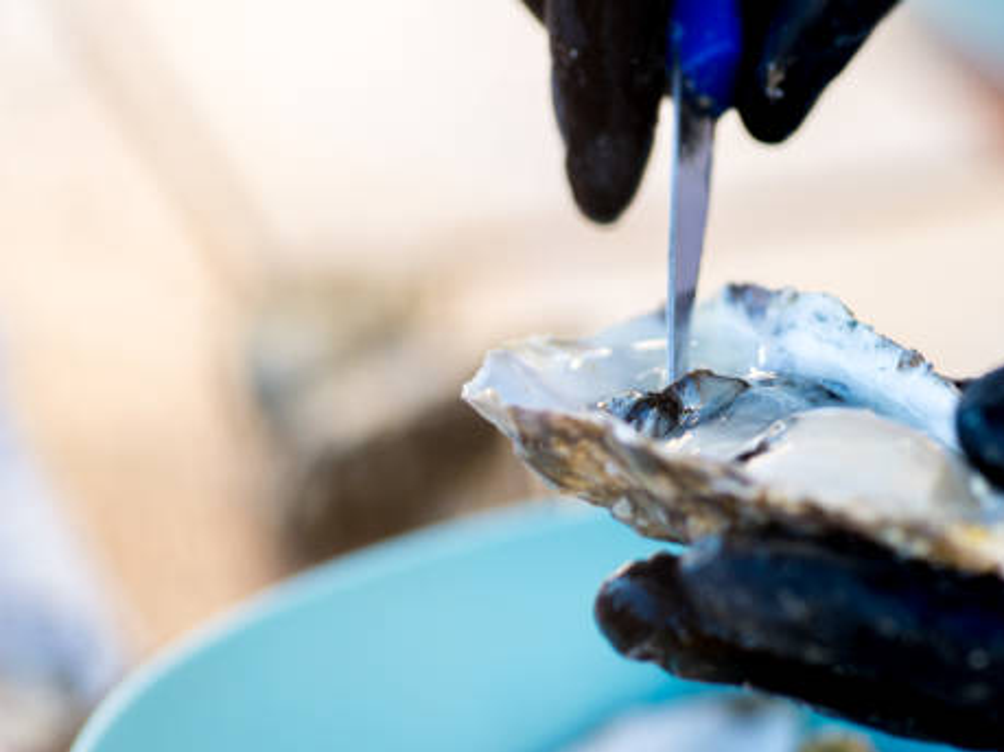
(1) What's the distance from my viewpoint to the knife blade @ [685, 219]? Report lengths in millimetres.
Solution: 322
